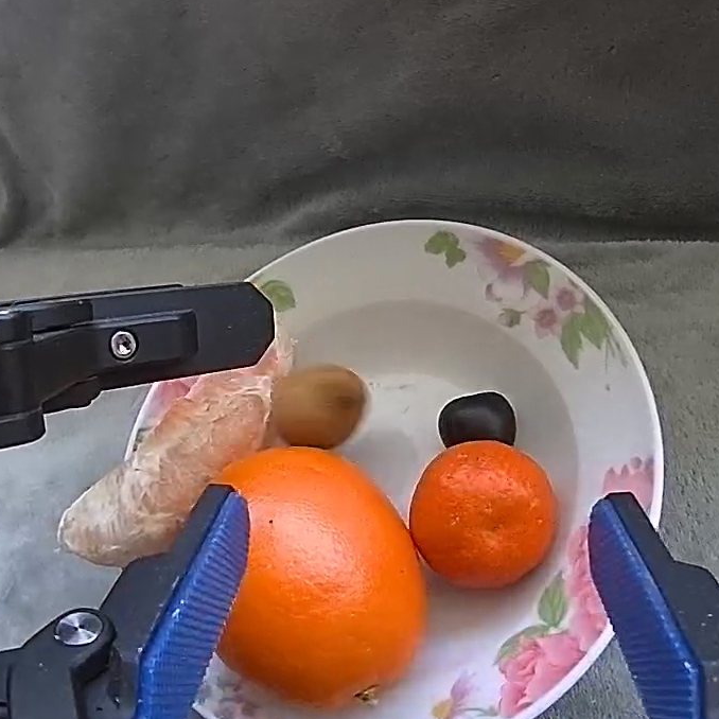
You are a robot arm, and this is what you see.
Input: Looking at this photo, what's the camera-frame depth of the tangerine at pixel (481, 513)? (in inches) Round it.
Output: 6 in
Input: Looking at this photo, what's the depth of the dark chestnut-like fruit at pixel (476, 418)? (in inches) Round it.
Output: 8 in
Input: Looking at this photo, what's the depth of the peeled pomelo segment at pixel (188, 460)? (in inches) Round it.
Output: 7 in
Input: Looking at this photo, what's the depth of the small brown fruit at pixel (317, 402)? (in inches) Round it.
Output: 8 in
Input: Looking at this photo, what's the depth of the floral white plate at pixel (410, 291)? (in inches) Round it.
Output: 9 in
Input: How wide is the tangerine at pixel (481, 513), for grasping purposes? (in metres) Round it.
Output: 0.04 m
